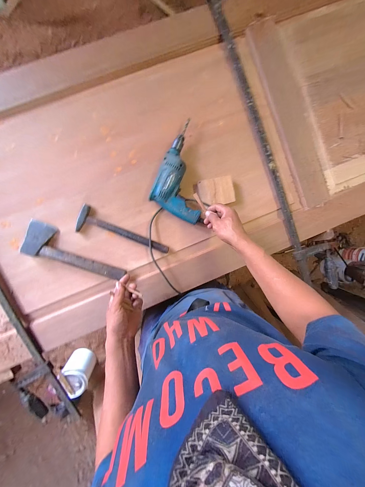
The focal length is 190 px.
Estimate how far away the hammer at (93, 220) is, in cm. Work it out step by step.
Edge pixels: (76, 225), (169, 248)
Physical span across the line of sight ≈ 30.1 cm
Span in pixels = sqrt((169 - 76)^2 + (248 - 225)^2) = 96 px
Distance = focal length * physical span / span in pixels = 190 * 30.1 / 96 = 59.6 cm
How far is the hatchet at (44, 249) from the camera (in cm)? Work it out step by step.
Edge pixels: (24, 238), (126, 272)
Physical span across the line of sight ≈ 33.3 cm
Span in pixels = sqrt((126 - 24)^2 + (272 - 238)^2) = 108 px
Distance = focal length * physical span / span in pixels = 190 * 33.3 / 108 = 58.6 cm
